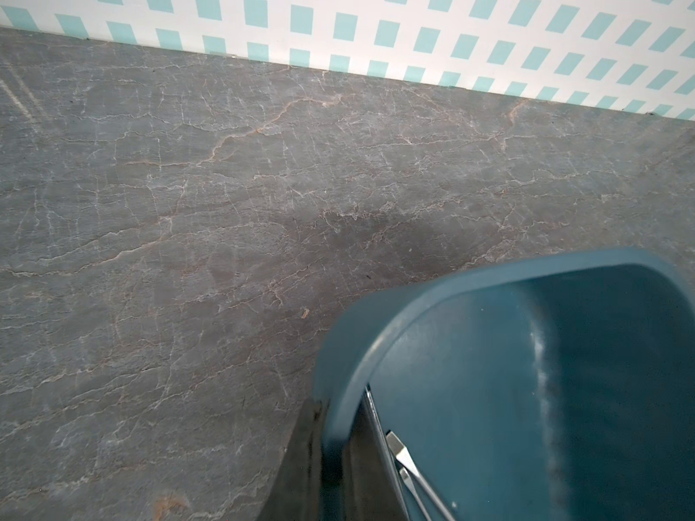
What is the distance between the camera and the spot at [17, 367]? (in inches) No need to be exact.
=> 7
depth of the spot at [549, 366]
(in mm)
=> 182
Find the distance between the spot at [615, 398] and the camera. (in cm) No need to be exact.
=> 16
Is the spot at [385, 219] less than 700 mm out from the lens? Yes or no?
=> Yes
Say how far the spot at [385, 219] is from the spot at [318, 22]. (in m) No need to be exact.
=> 0.29
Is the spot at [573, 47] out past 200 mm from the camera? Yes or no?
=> Yes
